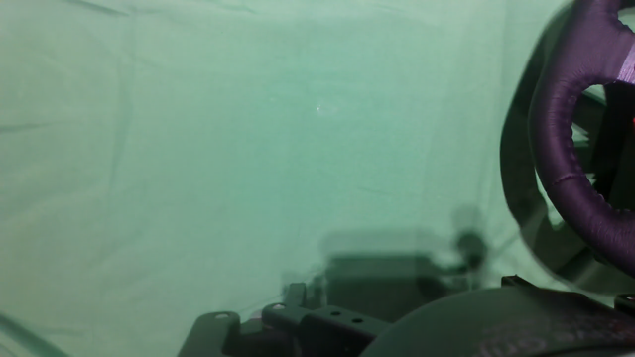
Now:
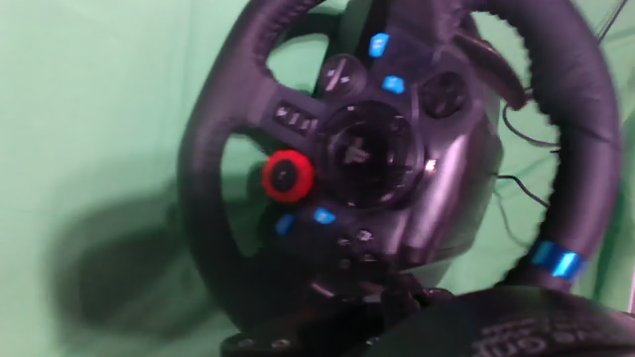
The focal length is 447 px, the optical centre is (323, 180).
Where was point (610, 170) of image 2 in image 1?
out of view
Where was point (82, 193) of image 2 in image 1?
[417, 174]
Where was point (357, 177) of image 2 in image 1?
out of view
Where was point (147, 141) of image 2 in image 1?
[469, 125]
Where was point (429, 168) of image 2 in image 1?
out of view
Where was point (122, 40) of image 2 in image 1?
[449, 38]
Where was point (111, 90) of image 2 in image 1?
[440, 82]
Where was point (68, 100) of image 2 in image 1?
[407, 94]
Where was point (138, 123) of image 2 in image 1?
[462, 109]
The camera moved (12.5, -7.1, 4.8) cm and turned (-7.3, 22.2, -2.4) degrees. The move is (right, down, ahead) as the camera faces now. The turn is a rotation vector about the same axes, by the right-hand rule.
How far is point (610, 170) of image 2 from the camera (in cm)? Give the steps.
In image 1: out of view, so can't triangulate
Estimated depth ≈ 21.8 cm
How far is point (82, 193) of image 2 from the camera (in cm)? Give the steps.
In image 1: (417, 174)
Lens distortion: small
Corrected for the turn = (417, 174) rotated by (7.3, -22.2, 2.4) degrees = (243, 116)
Disparity in x = 243 - 82 = 161 px
Pixels from centre = 243 - 323 = -80 px
Depth = (focal length · move right - pixels from centre · move ahead) / disparity = (447 · 12.5 - (-80) · 4.8) / 161 = (5587.5 - (-384)) / 161 = 5971.5 / 161 = 37.1 cm
